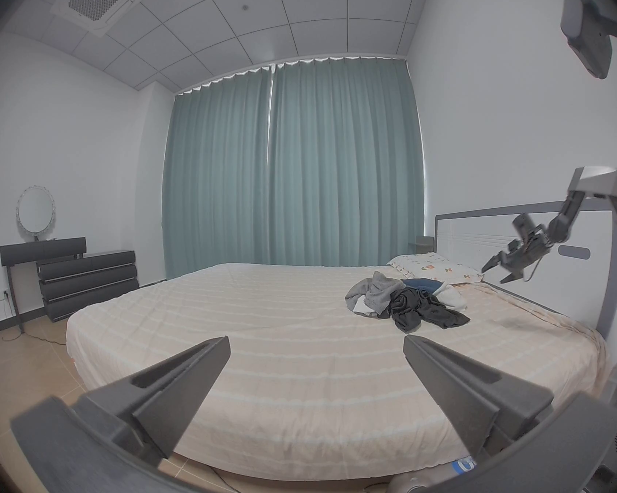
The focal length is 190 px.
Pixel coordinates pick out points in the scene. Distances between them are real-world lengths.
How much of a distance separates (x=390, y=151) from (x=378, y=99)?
0.646 metres

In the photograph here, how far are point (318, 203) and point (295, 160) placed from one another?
540 millimetres

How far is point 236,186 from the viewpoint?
2074mm

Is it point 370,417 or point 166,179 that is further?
point 166,179

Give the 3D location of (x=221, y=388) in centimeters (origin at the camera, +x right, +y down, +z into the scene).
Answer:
(-18.9, 30.2, 32.6)

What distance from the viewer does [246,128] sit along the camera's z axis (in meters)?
1.992

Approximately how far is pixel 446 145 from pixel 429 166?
1.199 feet

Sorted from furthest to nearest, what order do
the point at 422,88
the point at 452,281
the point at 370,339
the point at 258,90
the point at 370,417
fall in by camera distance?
the point at 258,90
the point at 422,88
the point at 452,281
the point at 370,339
the point at 370,417

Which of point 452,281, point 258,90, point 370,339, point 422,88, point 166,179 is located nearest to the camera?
point 370,339

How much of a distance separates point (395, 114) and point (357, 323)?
2.194m

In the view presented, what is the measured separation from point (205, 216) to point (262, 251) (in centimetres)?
87.3

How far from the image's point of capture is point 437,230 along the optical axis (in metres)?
1.452

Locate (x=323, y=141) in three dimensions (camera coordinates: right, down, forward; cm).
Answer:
(15.1, -113.1, 187.2)

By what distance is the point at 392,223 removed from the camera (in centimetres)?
188.0

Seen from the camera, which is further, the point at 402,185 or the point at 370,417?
the point at 402,185

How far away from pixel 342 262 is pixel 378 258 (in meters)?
0.383

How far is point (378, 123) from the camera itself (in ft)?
5.783

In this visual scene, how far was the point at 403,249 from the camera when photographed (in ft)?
6.252

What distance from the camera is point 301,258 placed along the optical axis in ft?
6.644

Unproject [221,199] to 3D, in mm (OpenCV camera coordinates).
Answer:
(-1039, -557, 2116)

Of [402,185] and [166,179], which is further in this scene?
[166,179]

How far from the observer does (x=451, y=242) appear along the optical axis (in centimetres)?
122.6

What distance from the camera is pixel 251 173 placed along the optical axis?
202.9 centimetres
